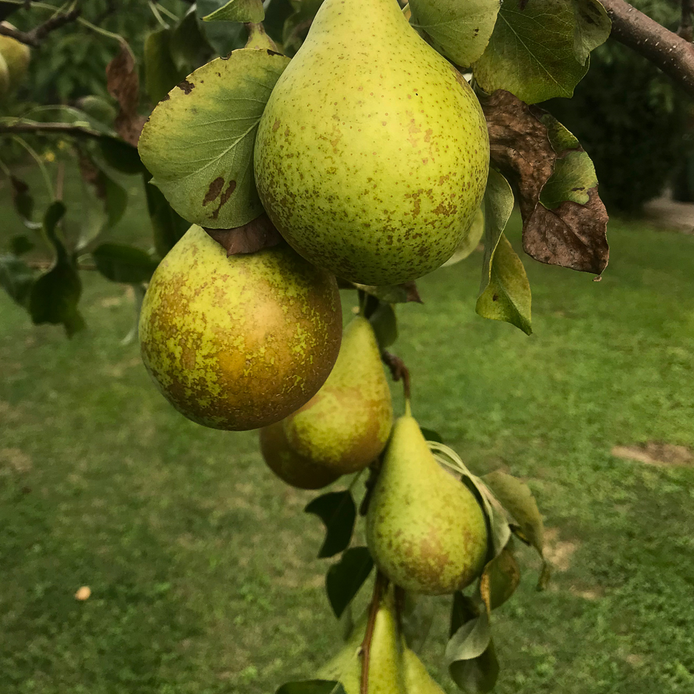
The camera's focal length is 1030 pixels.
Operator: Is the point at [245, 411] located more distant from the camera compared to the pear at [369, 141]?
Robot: Yes
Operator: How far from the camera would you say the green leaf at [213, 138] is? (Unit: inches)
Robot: 11.4 inches
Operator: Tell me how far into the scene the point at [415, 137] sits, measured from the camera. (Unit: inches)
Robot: 10.5 inches
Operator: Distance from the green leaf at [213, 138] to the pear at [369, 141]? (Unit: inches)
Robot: 2.0 inches
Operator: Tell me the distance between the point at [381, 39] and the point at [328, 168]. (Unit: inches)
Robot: 1.6 inches
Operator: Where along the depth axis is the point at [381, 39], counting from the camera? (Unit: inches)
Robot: 11.0 inches
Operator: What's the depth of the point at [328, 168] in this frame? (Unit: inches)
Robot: 10.5 inches
